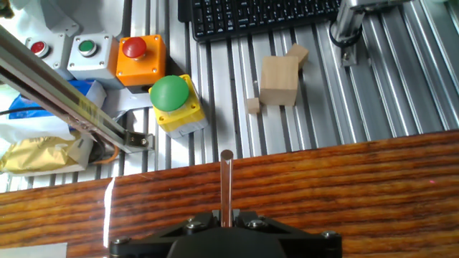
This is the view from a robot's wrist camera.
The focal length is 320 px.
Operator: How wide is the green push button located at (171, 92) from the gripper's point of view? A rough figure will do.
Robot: 2 in
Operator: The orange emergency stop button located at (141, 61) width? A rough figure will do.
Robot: 3 in
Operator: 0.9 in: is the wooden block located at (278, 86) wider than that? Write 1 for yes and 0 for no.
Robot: 1
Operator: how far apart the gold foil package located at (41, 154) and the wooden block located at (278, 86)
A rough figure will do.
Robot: 15 in
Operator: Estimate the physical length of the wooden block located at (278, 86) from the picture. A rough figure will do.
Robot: 3 in
